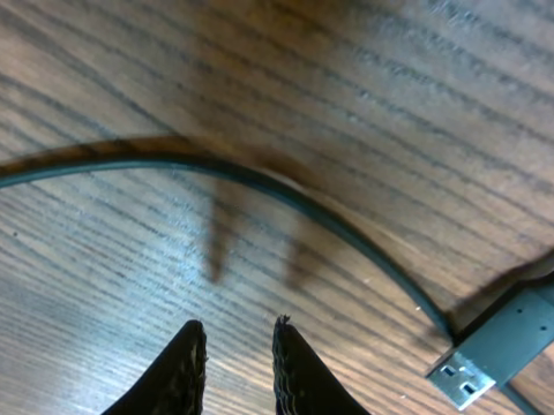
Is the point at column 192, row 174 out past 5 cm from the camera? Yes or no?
yes
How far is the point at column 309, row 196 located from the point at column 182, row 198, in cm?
3.1 cm
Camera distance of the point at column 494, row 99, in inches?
3.2 in
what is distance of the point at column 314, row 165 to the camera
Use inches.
3.4 in
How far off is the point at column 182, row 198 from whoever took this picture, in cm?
9.0 cm
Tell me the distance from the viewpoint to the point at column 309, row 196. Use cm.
9.1 cm
